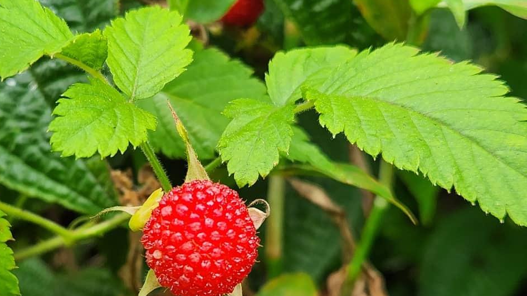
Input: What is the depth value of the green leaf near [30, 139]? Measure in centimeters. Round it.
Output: 18 cm
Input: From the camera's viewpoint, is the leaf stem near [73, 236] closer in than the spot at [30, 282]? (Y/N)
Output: Y
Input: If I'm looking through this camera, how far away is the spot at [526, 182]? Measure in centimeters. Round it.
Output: 14 cm
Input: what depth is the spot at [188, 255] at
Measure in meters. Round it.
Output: 0.14 m
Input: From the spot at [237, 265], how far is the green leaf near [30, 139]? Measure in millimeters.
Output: 57 mm
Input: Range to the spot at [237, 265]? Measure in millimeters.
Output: 140 mm
